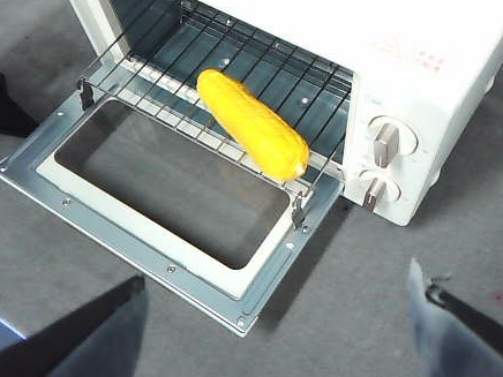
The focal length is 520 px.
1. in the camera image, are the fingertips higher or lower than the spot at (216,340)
higher
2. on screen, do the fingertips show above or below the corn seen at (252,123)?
below
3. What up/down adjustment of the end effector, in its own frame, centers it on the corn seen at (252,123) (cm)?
down: 3.2 centimetres
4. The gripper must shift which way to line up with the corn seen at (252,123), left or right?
left
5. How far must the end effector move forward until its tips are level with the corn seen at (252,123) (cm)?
30.1 centimetres
